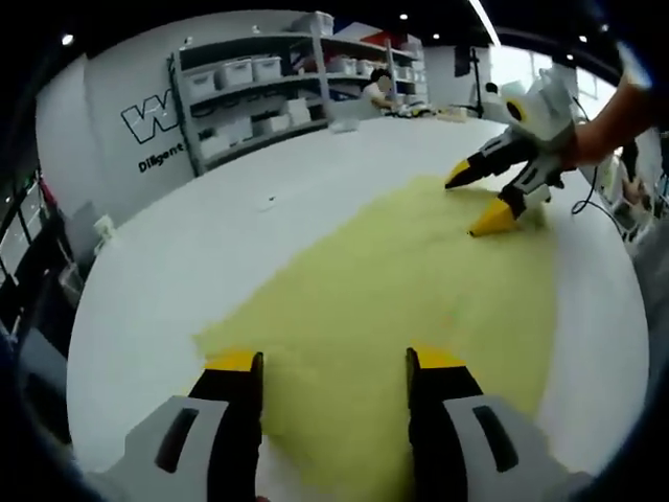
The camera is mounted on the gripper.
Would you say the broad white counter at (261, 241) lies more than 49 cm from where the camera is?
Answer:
no
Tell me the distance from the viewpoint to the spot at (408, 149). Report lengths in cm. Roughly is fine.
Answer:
50 cm
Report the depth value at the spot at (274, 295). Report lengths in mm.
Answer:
174 mm
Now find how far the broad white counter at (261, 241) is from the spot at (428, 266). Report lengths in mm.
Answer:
182 mm
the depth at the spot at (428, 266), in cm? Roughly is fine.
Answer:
17 cm
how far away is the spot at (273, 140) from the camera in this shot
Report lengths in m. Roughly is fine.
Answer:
2.29 m
